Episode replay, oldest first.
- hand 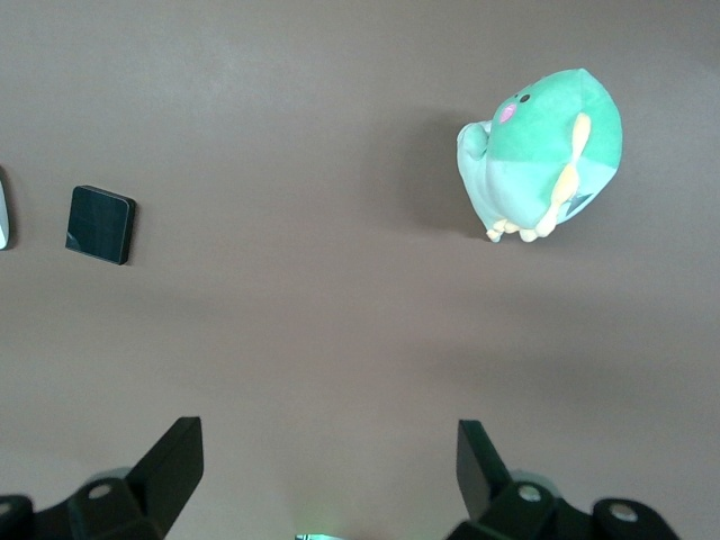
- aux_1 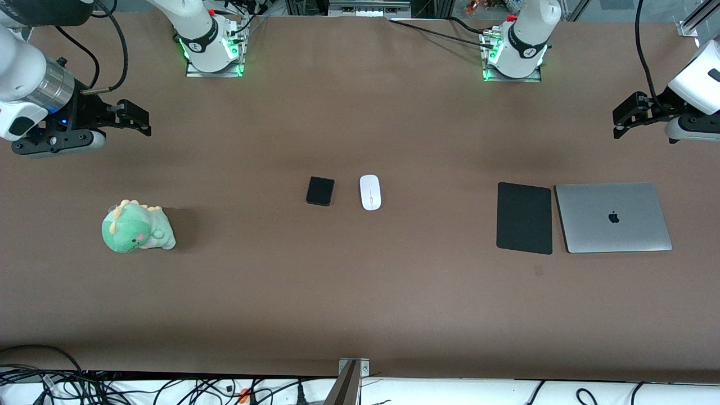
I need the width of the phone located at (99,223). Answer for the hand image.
About 0.077 m
